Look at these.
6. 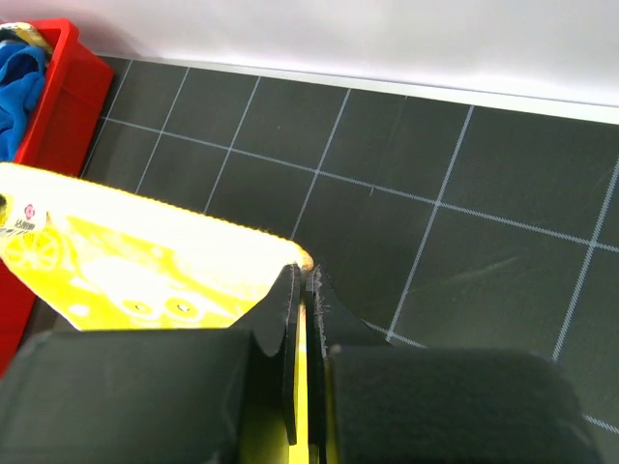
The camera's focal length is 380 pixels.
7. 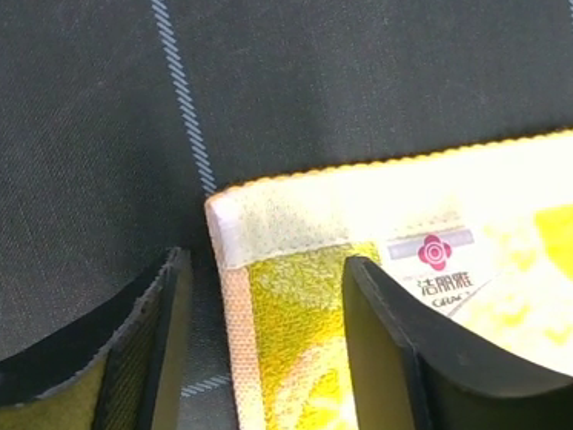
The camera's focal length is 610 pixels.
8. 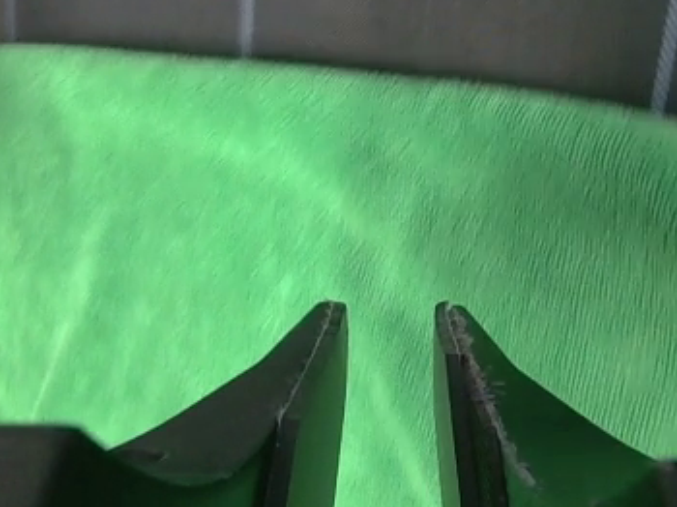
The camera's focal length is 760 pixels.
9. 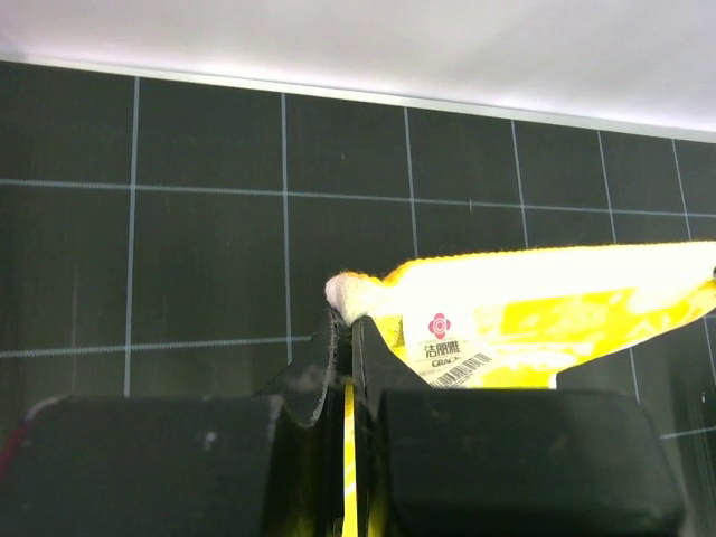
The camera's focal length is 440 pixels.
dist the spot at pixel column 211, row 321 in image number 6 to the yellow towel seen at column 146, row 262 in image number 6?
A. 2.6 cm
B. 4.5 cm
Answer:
B
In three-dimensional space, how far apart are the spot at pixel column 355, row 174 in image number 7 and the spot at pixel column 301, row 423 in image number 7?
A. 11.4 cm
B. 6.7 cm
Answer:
B
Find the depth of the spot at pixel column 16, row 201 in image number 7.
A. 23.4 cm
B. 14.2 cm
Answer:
B
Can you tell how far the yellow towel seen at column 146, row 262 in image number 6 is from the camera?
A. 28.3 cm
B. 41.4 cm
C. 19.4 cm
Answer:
C
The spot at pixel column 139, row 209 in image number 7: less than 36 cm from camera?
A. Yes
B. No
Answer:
A
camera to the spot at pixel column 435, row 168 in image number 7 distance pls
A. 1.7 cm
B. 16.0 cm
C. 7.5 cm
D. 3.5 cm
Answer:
B
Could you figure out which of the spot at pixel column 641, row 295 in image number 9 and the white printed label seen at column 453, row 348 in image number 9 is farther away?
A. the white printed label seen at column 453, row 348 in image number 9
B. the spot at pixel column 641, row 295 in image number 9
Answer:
B
